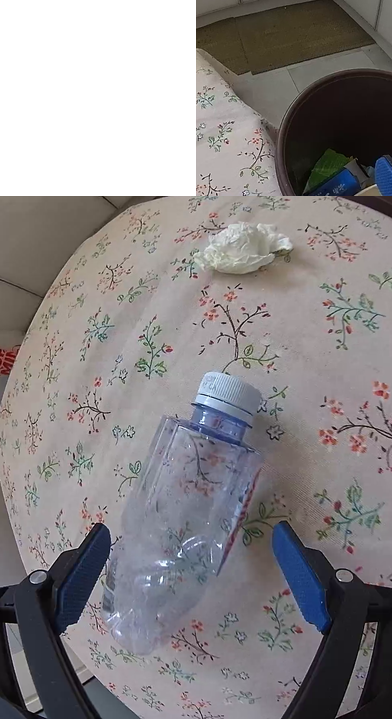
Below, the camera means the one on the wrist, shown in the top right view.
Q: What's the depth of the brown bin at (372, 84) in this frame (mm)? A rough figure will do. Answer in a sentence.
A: Its depth is about 346 mm.
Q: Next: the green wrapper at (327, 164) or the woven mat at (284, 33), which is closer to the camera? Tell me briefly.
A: The green wrapper, I think.
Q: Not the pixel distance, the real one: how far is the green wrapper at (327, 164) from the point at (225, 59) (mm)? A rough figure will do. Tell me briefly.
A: About 544 mm apart.
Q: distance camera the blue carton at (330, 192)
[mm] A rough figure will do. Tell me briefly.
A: Estimated at 437 mm.
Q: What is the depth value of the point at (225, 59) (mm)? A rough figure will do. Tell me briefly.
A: Around 809 mm.
